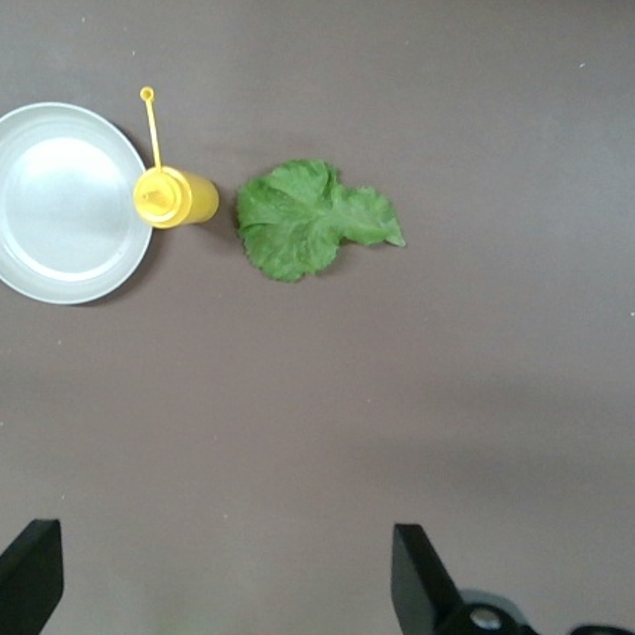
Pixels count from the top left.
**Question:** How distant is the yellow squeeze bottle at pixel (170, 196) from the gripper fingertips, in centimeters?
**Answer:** 32 cm

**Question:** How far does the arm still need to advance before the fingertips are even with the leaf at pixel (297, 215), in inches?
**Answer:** 16 in

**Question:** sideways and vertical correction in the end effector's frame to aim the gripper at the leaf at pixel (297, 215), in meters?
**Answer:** 0.04 m to the right, 0.13 m up

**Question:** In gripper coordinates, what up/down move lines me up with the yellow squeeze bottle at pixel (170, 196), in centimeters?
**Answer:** 13 cm up

